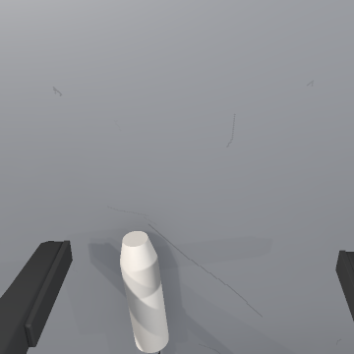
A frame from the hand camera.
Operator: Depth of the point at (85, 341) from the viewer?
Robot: 15.0 cm.
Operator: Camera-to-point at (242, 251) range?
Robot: 12.6 cm.
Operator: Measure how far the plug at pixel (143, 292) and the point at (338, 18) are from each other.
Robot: 8.1 cm.
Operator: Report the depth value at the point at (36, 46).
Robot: 10.1 cm.
